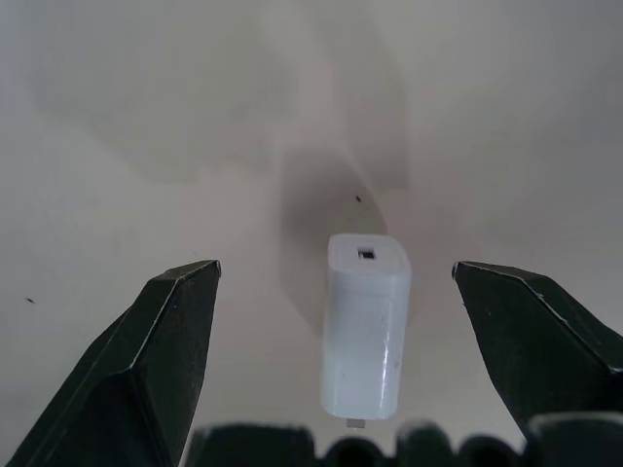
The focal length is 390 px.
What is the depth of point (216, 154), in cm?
13.6
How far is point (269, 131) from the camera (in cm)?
13.4
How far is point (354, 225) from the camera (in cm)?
14.2
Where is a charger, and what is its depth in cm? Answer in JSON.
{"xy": [365, 326], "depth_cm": 10.8}
